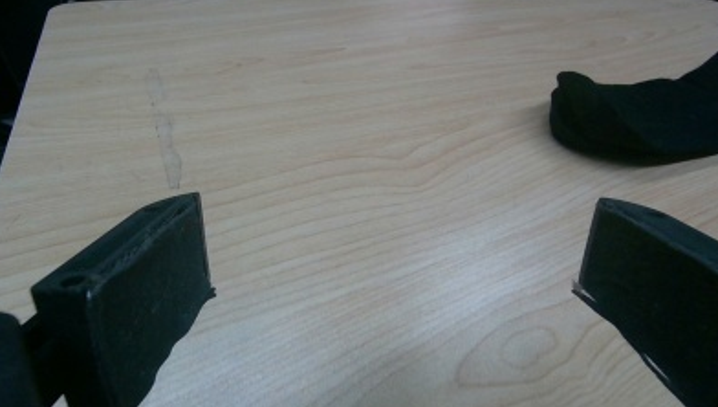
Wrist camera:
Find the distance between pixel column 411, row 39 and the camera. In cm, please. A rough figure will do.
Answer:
It's roughly 38 centimeters from the lens.
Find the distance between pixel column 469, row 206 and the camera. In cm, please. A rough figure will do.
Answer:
It's roughly 20 centimeters from the lens.
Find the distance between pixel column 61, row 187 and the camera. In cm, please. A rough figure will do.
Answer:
It's roughly 20 centimeters from the lens.
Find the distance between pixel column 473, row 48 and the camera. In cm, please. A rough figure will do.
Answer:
It's roughly 36 centimeters from the lens.
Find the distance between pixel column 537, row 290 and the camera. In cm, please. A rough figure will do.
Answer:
It's roughly 17 centimeters from the lens.
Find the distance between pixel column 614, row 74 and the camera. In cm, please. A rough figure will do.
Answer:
It's roughly 34 centimeters from the lens.
